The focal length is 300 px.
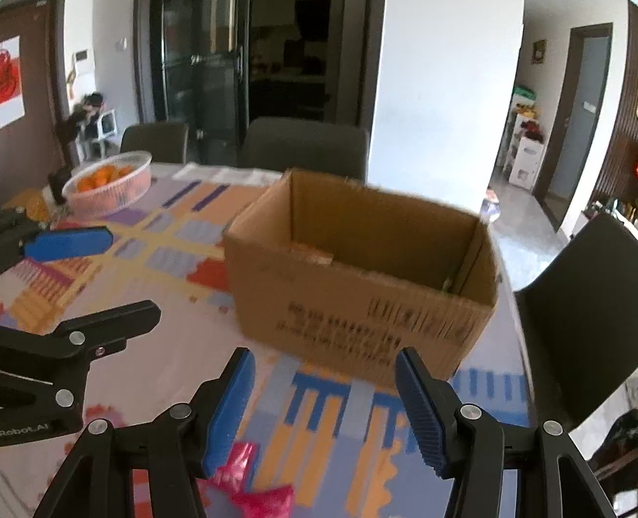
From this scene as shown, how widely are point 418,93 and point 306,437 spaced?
130.0 centimetres

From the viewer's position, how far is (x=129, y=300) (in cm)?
36.4

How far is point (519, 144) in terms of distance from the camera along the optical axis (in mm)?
2580

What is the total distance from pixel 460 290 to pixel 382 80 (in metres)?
1.140

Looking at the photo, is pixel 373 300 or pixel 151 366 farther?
pixel 151 366

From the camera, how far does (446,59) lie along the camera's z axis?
963mm

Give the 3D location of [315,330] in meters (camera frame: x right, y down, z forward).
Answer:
(-0.003, 0.064, 0.264)

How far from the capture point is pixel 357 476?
21.3 cm

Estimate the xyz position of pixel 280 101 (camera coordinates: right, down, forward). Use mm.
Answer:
(-452, -1831, 3134)

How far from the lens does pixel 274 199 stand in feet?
1.041

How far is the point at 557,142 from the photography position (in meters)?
2.271

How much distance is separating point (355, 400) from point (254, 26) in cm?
398.9

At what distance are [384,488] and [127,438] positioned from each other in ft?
0.772

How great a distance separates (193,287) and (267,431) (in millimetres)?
228

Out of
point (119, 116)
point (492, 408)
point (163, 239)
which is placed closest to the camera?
point (492, 408)

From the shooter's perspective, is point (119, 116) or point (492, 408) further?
point (119, 116)

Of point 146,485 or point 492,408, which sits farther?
point 492,408

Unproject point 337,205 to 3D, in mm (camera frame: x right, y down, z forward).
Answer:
(21, -61, 343)

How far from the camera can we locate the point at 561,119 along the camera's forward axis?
2124 millimetres

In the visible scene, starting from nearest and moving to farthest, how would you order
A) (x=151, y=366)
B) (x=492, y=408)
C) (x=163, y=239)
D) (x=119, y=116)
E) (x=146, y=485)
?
(x=146, y=485) → (x=492, y=408) → (x=151, y=366) → (x=163, y=239) → (x=119, y=116)

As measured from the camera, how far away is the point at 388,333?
229 mm

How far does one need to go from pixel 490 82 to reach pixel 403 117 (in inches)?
17.17

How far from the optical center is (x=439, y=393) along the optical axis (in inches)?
3.25
